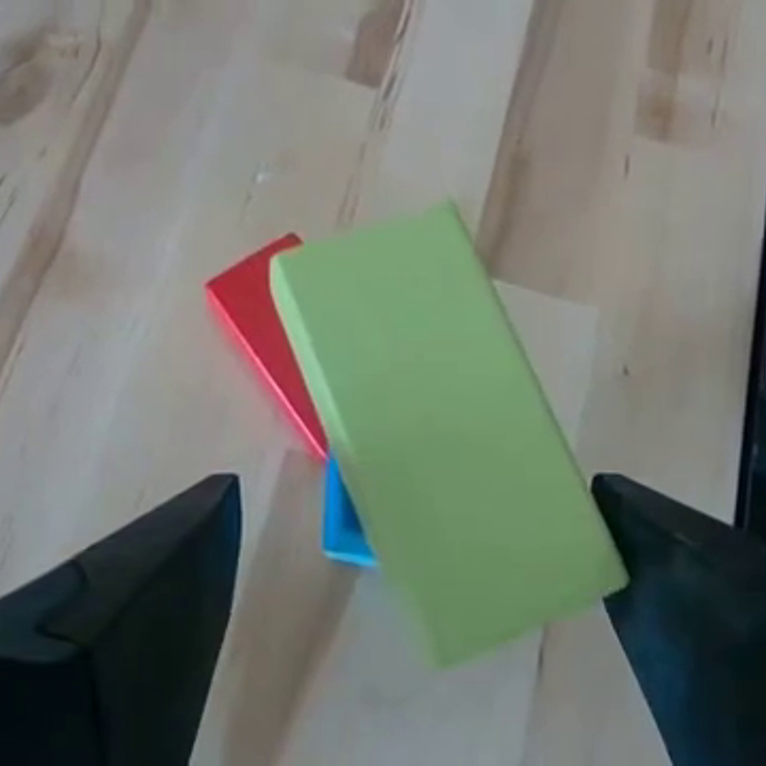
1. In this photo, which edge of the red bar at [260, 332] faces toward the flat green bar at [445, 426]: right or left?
right
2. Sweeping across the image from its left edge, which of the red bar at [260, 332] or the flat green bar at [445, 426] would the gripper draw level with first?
the red bar
